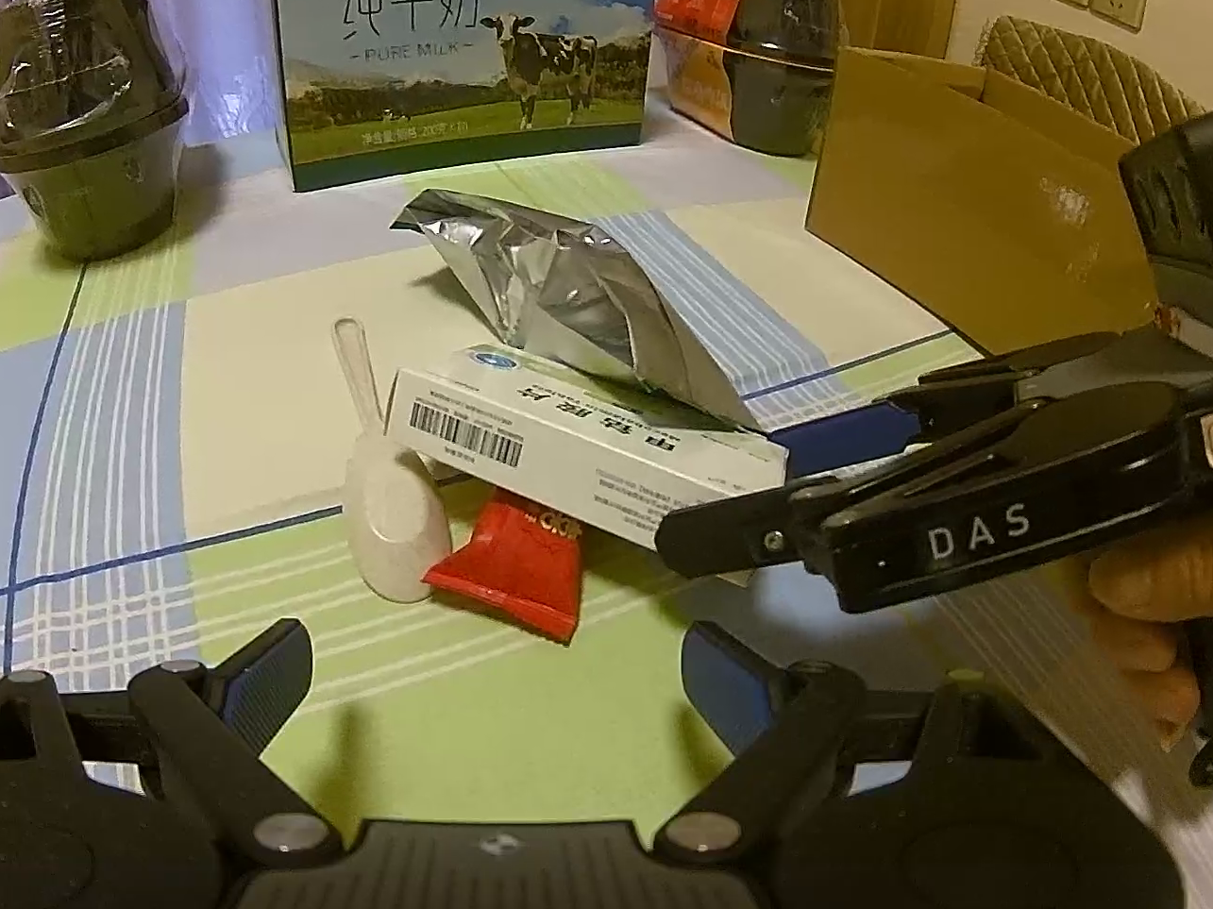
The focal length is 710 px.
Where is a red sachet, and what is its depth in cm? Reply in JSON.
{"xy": [513, 563], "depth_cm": 21.0}
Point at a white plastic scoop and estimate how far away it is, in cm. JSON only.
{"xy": [392, 521], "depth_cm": 22.2}
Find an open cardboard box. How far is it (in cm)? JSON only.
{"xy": [975, 200], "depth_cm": 29.4}
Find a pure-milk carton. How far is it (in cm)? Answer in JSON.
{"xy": [465, 40], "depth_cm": 40.5}
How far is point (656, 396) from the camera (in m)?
0.223
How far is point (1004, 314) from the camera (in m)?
0.305
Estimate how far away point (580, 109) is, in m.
0.474
